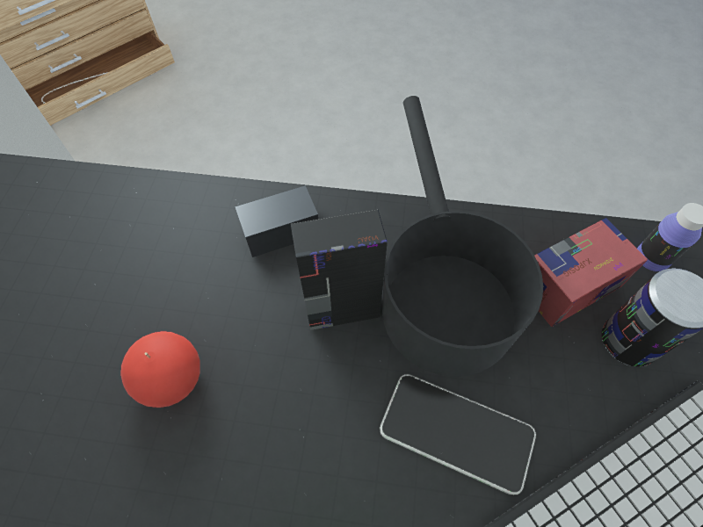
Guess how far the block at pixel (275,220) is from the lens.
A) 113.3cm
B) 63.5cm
B
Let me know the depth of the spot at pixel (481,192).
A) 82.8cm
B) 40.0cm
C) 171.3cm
C
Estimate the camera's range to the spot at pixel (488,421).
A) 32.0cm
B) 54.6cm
B
